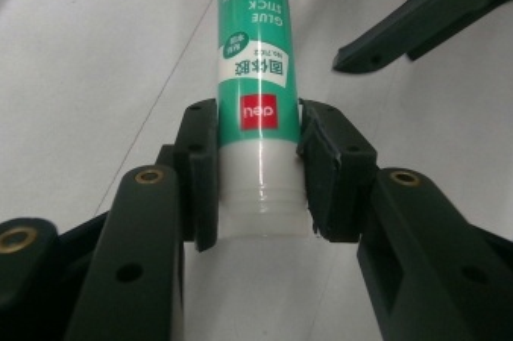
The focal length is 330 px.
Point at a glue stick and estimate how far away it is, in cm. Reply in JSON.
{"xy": [261, 193], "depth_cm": 7.9}
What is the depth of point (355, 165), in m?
0.07
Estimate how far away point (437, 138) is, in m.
0.15
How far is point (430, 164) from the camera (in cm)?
14.4
